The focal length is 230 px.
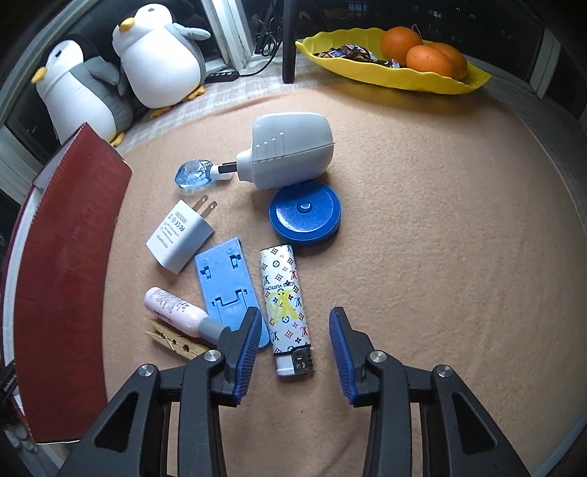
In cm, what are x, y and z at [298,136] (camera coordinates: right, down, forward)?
(0.2, -7.6, 13.1)

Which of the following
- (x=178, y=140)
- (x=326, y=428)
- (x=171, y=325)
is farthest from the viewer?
(x=178, y=140)

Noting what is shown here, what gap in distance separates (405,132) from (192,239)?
0.222m

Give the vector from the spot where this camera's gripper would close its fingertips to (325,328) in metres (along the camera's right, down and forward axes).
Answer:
(0.018, 0.010, 0.006)

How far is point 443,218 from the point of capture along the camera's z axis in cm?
14.9

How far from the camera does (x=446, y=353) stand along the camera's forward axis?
11.6 centimetres

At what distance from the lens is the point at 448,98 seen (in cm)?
20.6

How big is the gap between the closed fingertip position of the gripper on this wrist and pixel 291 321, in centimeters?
0.4

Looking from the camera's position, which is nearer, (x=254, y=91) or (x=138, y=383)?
(x=138, y=383)

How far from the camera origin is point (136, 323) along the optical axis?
15.3 centimetres

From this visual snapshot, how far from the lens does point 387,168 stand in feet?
0.563

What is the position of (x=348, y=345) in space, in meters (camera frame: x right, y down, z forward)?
(0.022, 0.036, 0.085)

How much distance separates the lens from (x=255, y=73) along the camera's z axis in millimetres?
273

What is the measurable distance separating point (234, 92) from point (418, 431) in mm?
422

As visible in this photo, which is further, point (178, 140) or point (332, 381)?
point (178, 140)

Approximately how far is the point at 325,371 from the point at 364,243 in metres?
0.089

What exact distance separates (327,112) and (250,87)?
141 mm

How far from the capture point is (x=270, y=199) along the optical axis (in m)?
0.175

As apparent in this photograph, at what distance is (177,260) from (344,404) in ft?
0.500

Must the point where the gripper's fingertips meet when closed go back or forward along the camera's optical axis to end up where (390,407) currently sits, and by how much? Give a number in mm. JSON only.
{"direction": "back", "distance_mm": 78}

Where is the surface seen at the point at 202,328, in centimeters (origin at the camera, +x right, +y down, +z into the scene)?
(-5.7, 4.6, 12.7)

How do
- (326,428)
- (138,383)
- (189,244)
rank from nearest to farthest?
(138,383) < (326,428) < (189,244)

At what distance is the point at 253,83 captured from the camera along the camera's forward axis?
0.260 metres

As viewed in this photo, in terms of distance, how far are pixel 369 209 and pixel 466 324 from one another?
11.2 cm

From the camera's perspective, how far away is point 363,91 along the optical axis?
0.219m

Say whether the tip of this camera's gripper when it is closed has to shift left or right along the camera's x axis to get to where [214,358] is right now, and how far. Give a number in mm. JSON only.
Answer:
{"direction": "left", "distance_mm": 31}

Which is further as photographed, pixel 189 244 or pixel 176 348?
pixel 189 244
